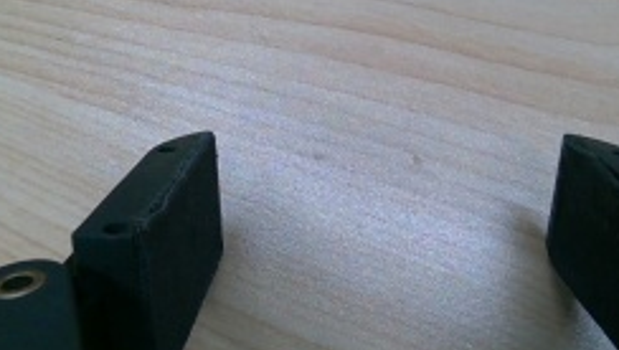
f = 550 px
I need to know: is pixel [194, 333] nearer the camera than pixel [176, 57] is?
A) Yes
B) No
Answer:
A) Yes
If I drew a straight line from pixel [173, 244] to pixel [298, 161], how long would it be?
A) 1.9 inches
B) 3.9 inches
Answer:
A) 1.9 inches
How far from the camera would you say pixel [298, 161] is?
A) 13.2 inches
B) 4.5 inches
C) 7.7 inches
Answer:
B) 4.5 inches
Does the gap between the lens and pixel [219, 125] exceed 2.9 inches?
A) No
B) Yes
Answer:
B) Yes
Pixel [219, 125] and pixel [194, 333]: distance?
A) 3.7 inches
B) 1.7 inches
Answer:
B) 1.7 inches
